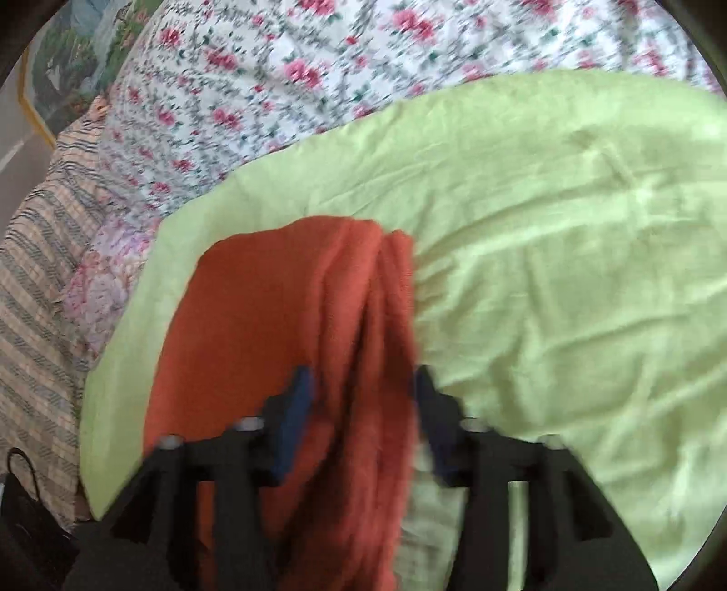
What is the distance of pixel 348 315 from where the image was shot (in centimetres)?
14.4

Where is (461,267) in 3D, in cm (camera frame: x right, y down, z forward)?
(6.1, -2.1, 16.4)

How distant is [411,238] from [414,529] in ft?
0.596

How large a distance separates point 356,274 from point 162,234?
1.994ft

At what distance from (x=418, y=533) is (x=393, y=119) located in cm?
33.9

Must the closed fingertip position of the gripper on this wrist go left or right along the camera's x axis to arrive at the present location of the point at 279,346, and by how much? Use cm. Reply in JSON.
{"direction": "left", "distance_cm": 4.8}

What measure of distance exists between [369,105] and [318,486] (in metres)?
0.366

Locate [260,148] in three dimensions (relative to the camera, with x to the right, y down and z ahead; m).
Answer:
(-0.155, -0.234, 0.364)

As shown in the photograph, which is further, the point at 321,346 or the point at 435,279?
the point at 435,279

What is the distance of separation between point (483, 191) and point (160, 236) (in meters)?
0.672

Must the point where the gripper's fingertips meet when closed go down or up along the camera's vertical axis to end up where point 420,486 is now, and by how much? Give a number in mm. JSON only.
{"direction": "down", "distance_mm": 52}

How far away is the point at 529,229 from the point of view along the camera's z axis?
0.147 meters

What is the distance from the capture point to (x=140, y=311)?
44.5 cm

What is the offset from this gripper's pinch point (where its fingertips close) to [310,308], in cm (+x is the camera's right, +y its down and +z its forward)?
(-2.9, -3.3, 2.0)

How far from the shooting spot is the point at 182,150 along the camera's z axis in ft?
1.197

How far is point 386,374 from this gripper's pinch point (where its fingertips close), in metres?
0.013

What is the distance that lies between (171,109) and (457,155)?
1.413ft

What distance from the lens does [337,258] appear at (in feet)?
0.538

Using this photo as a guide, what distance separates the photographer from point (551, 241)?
136 millimetres

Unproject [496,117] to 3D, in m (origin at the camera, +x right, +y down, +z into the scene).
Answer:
(0.123, -0.168, 0.194)

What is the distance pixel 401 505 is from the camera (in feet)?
0.345

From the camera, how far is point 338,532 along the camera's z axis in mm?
92

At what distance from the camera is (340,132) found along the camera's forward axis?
28.9 centimetres

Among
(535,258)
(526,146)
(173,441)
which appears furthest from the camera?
(526,146)

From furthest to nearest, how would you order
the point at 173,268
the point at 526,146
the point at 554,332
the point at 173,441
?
the point at 173,268 → the point at 526,146 → the point at 554,332 → the point at 173,441

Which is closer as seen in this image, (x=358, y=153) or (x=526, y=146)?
(x=526, y=146)

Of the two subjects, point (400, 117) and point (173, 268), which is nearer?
point (400, 117)
